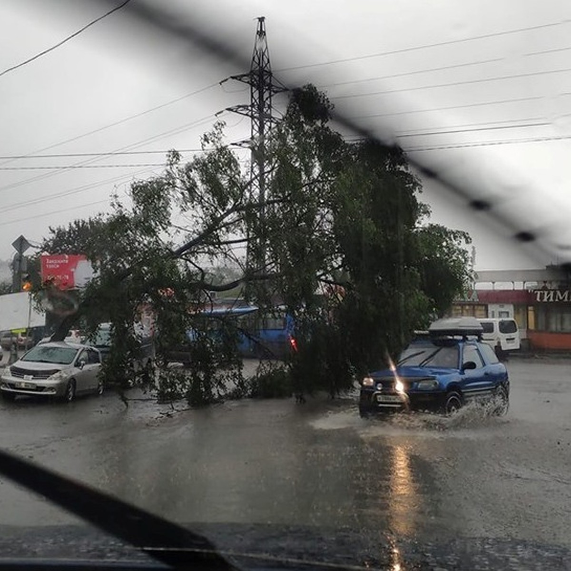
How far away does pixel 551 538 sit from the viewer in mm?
6086

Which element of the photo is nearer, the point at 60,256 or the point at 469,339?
the point at 469,339

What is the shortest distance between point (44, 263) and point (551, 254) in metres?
27.7

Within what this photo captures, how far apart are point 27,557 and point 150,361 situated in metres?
11.9

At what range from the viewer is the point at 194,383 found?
15.7 metres

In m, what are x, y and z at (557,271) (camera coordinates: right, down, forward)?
(2.95, -0.15, 8.29)

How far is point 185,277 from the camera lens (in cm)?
1563

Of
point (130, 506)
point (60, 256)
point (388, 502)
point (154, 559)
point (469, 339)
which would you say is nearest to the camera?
point (154, 559)

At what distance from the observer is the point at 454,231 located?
12.1m

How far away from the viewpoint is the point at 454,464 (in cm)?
941

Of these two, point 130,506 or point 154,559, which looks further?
point 130,506

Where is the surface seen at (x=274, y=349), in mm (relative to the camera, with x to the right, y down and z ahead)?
(-234, 1349, 16000)

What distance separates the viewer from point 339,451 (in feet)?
34.3

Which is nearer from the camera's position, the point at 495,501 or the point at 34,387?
the point at 495,501

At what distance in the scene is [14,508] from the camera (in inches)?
272

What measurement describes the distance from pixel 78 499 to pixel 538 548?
3.89 meters

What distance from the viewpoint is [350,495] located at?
748 centimetres

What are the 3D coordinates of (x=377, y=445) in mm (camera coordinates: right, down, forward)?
(1298, 2269, 10836)

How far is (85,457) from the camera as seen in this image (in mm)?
10289

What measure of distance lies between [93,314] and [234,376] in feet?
10.5

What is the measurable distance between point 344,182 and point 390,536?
35.6 ft

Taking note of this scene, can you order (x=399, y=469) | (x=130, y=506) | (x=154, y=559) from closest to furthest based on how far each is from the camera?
(x=154, y=559) → (x=130, y=506) → (x=399, y=469)

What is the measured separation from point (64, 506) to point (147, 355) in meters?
9.43
